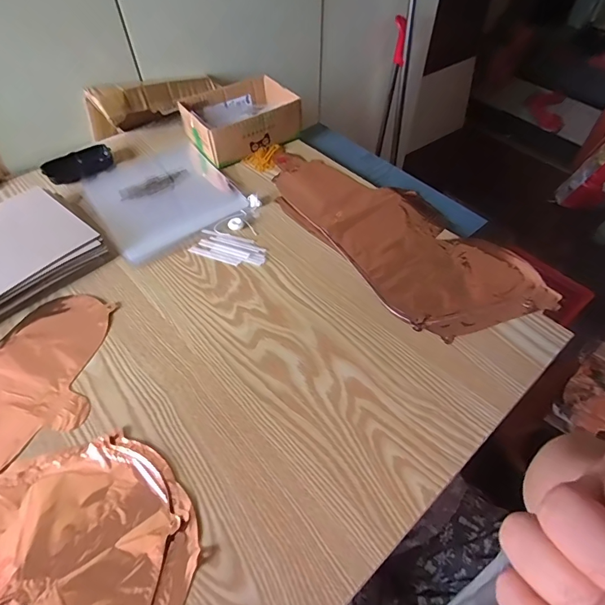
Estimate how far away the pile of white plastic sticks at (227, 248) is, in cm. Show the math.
Opposite edges: (199, 241), (266, 260)
Real size ≈ 9.9 cm
Size in the image = √((266 - 199)² + (260 - 241)²) = 70 px
Focal length ≈ 400 px
Distance from the camera = focal length × real size / size in the image = 400 × 9.9 / 70 = 56.6 cm
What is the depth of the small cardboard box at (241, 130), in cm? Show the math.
Opposite edges: (188, 137), (301, 99)
Real size ≈ 21.4 cm
Size in the image = √((301 - 188)² + (137 - 99)²) = 119 px
Distance from the camera = focal length × real size / size in the image = 400 × 21.4 / 119 = 71.9 cm
